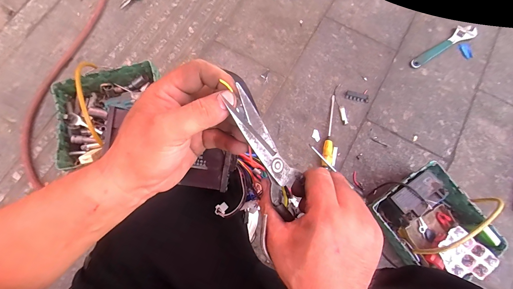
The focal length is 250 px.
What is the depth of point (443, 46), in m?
0.908
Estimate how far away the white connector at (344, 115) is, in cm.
85.1
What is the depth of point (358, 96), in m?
0.859
